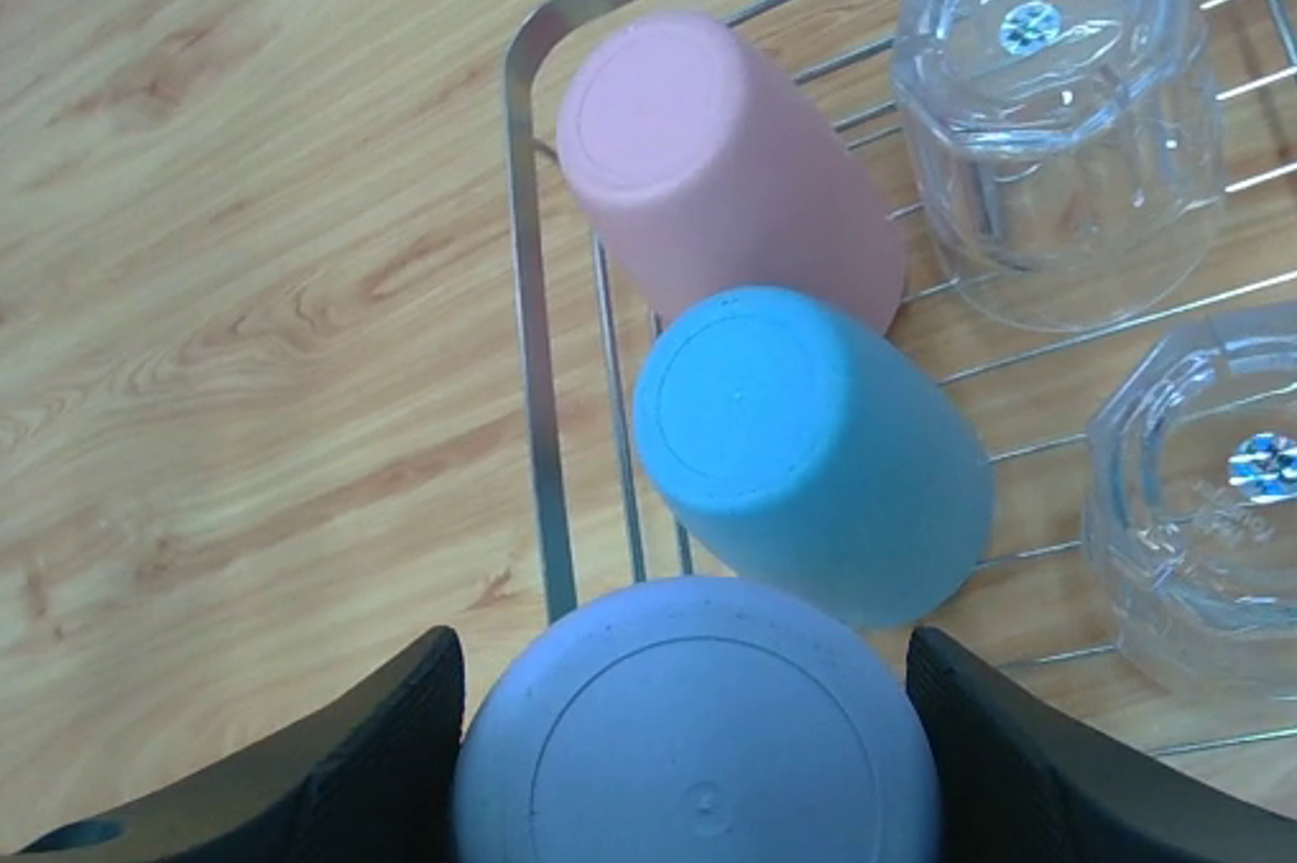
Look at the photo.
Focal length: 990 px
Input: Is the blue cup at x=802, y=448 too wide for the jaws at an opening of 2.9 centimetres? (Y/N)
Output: Y
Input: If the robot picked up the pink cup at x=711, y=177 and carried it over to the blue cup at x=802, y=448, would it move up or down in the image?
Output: down
